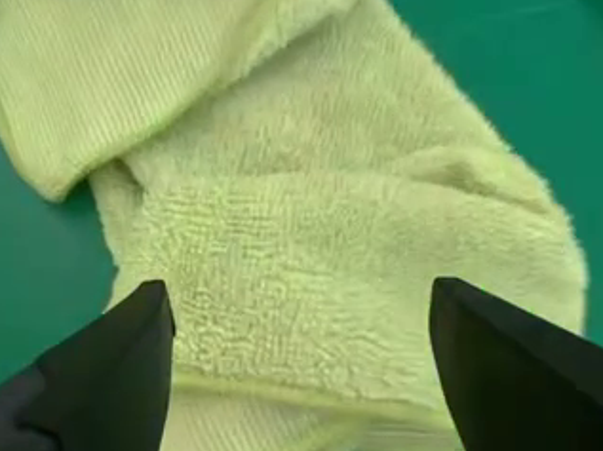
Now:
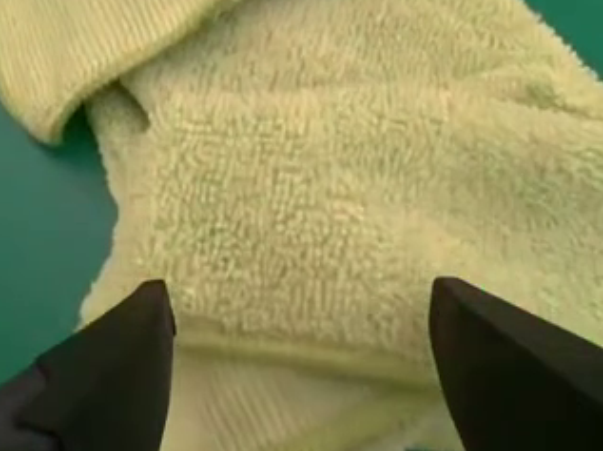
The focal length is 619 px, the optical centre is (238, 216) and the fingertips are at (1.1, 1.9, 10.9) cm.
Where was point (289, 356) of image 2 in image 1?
[254, 393]
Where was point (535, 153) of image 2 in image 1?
[449, 229]
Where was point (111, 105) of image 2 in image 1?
[107, 181]
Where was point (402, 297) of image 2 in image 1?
[341, 350]
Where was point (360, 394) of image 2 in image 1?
[308, 421]
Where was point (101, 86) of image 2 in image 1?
[102, 163]
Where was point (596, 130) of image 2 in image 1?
[498, 208]
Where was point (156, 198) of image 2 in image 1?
[150, 266]
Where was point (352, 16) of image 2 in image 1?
[310, 97]
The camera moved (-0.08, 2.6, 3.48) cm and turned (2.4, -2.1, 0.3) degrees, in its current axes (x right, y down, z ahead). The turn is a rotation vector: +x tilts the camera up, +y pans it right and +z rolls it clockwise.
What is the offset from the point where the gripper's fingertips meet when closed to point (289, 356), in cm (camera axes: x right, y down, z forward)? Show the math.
Match in image 1: (254, 393)
Lens distortion: small
Without the rotation = (254, 393) rotated by (-2.4, 2.1, -0.3) degrees = (278, 422)
Disparity in y = 422 - 356 = 66 px
Pixels from centre = 422 - 216 = 206 px
Depth = (focal length * move down - pixels from centre * move ahead) / disparity = (619 * 2.6 - 206 * 3.48) / 66 = (1609.4 - 716.88) / 66 = 892.52 / 66 = 13.5 cm
Right of the camera = (x - centre x) * depth / focal length = (289 - 238) * 13.5 / 619 = 1.1 cm
Down from the camera = (y - centre y) * depth / focal length = (356 - 216) * 13.5 / 619 = 3.1 cm
From the fingertips = (right, down, depth) - fingertips = (1.1, 3.1, 13.5) - (1.1, 1.9, 10.9) = (0.0, 1.2, 2.6) cm
Between the fingers? no
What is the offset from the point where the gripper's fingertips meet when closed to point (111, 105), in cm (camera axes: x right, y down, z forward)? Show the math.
Match in image 1: (107, 181)
Lens distortion: small
Without the rotation = (107, 181) rotated by (-2.4, 2.1, -0.3) degrees = (131, 208)
Disparity in y = 208 - 105 = 103 px
Pixels from centre = 208 - 216 = -8 px
Depth = (focal length * move down - pixels from centre * move ahead) / disparity = (619 * 2.6 - (-8) * 3.48) / 103 = (1609.4 - (-27.84)) / 103 = 1637.24 / 103 = 15.9 cm
Right of the camera = (x - centre x) * depth / focal length = (111 - 238) * 15.9 / 619 = -3.3 cm
Down from the camera = (y - centre y) * depth / focal length = (105 - 216) * 15.9 / 619 = -2.9 cm
From the fingertips = (right, down, depth) - fingertips = (-3.3, -2.9, 15.9) - (1.1, 1.9, 10.9) = (-4.4, -4.8, 5.0) cm
Between the fingers? no
